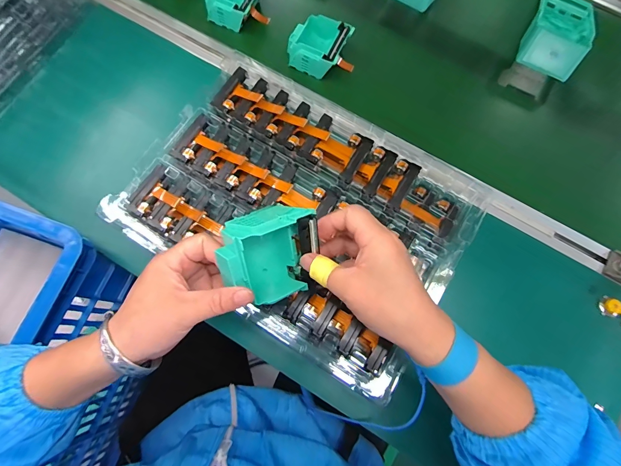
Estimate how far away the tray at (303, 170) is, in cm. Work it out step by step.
Edge pixels: (102, 197), (398, 380)
Physical size ~ 42.2 cm
Apparent size = sqrt((398 - 102)**2 + (380 - 197)**2) = 348 px
Focal length ~ 330 px
Depth = focal length * physical size / apparent size = 330 * 42.2 / 348 = 40.0 cm
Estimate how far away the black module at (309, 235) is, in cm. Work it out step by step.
Edge pixels: (306, 216), (310, 252)
Physical size ~ 3.1 cm
Apparent size = sqrt((310 - 306)**2 + (252 - 216)**2) = 36 px
Depth = focal length * physical size / apparent size = 330 * 3.1 / 36 = 28.4 cm
